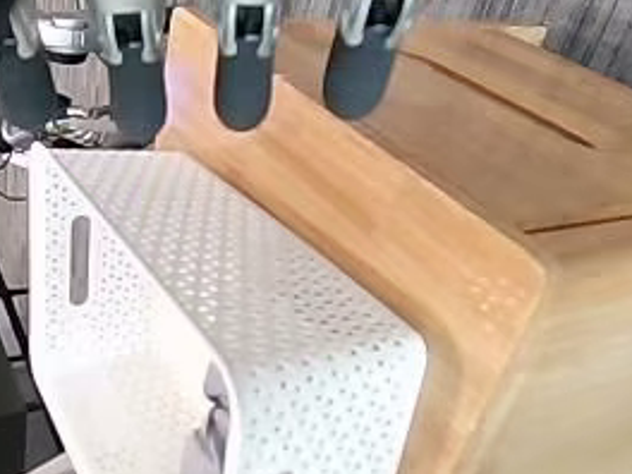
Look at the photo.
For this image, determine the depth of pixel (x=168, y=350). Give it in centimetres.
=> ~61.3 centimetres
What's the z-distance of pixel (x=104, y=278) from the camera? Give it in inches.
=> ~24.8 inches
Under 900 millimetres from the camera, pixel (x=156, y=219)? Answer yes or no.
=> yes
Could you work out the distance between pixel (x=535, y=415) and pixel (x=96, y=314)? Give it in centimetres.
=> ~36.1 centimetres
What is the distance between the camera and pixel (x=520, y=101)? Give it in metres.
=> ~0.578 metres
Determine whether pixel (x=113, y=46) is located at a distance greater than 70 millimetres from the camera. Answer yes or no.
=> yes
